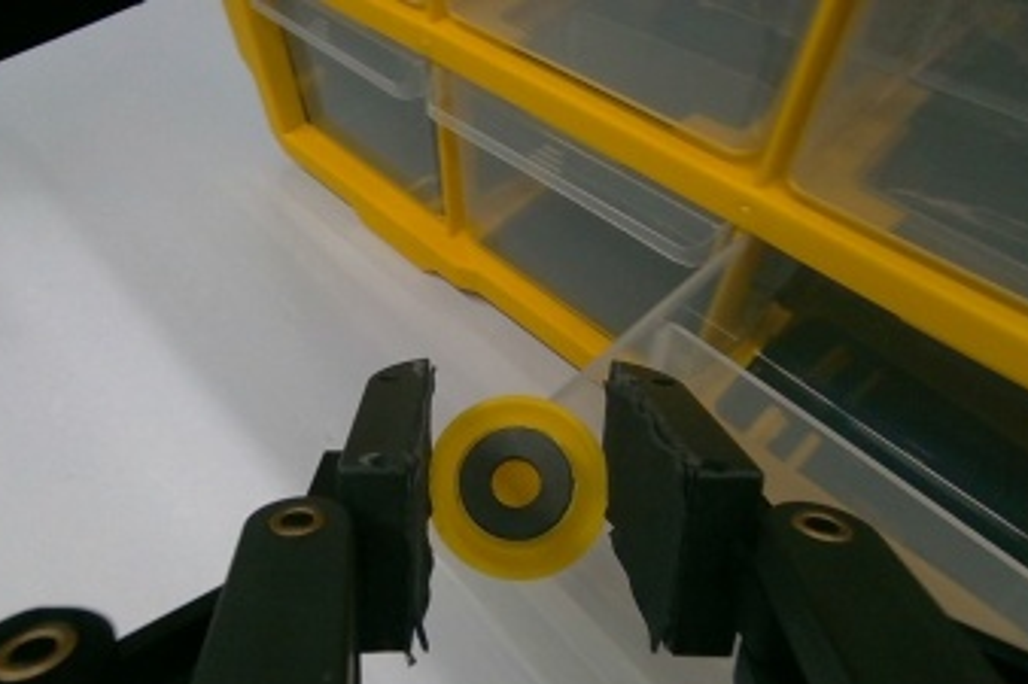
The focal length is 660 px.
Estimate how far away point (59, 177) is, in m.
0.381
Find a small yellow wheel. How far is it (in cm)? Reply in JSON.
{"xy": [518, 460], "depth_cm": 9.0}
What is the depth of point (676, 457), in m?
0.069
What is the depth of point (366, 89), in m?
0.281
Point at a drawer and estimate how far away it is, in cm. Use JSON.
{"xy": [625, 253], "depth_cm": 22.1}
